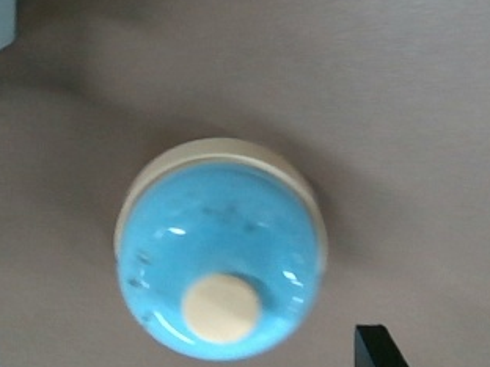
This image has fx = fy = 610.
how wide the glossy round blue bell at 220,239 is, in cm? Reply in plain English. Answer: roughly 6.1 centimetres
